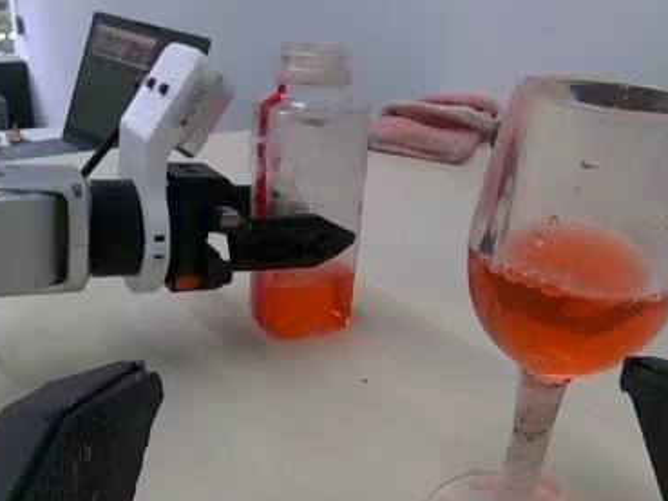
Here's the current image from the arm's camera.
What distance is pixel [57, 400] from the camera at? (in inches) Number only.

3.1

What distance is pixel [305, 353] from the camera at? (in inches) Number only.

15.6

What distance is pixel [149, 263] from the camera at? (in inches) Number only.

14.1

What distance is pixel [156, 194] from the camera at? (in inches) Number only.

14.0

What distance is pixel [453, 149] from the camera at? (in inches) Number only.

31.4

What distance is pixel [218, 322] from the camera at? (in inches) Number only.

16.6

